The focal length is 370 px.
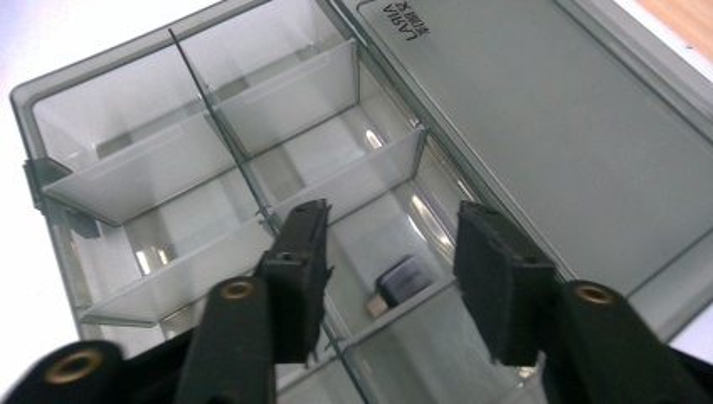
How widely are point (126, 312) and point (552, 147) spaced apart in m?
0.18

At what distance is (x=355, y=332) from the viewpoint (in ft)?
0.47

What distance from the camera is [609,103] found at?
17.5cm

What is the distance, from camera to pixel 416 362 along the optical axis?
0.14m

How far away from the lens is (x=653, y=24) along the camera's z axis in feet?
0.63

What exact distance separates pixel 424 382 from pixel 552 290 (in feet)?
0.28

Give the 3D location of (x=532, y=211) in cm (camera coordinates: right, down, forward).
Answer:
(7.6, 0.4, 15.6)

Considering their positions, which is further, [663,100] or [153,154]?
[663,100]

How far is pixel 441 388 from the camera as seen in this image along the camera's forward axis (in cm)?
13.6

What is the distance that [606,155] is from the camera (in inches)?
6.49

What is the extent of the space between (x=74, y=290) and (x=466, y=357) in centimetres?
13.6

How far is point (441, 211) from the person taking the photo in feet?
0.52

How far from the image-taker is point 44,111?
0.14m

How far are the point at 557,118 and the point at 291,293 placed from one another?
159 millimetres

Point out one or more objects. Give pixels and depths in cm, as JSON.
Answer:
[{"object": "small dark USB stick", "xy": [399, 283], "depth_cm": 14.9}]

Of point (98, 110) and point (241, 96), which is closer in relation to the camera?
point (241, 96)

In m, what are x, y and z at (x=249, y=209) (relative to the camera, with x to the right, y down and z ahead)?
(-0.048, 0.004, 0.164)

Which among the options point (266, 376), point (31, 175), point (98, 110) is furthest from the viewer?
point (98, 110)
